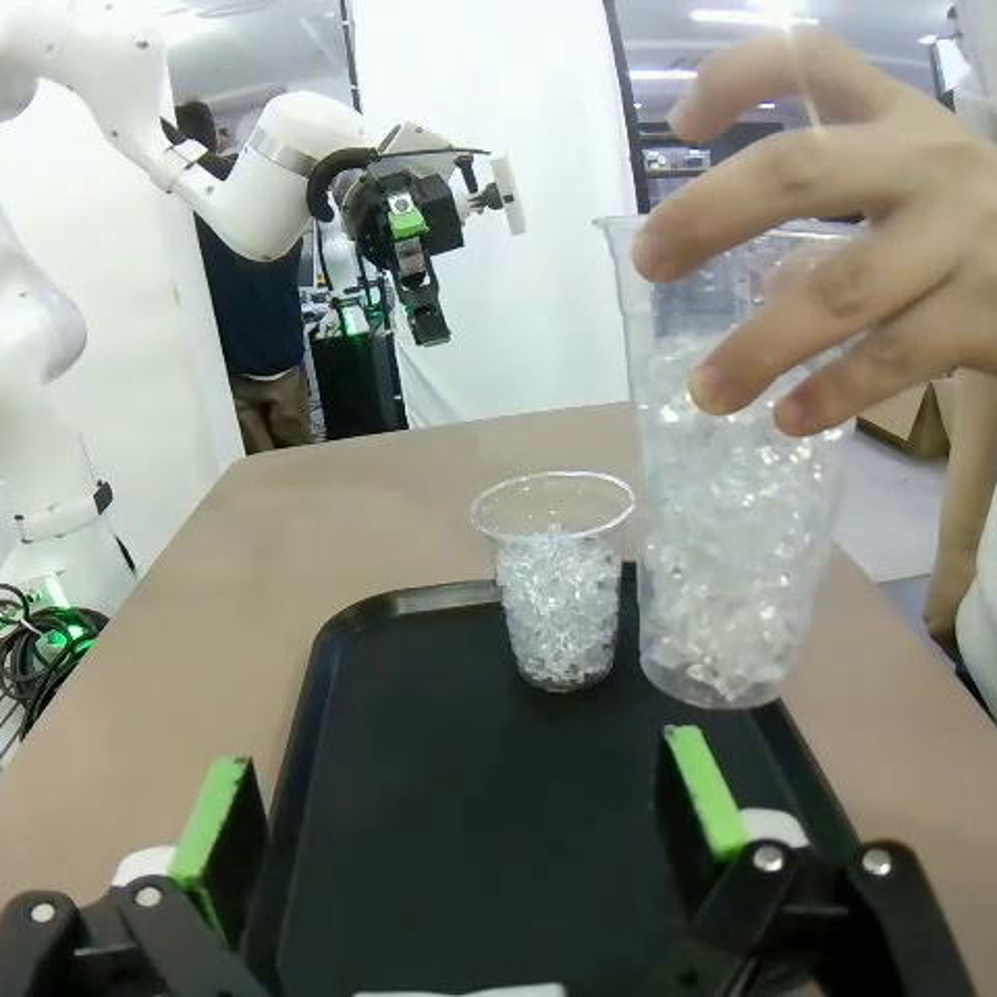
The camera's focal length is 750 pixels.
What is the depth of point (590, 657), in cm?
40.7
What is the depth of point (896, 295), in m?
0.141
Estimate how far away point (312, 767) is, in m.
0.392
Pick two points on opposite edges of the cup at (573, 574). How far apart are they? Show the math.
Actual size ~ 12.4 cm
Edges: (542, 473), (605, 675)
Size in the image = sqrt((605 - 542)**2 + (675 - 473)**2) = 212 px
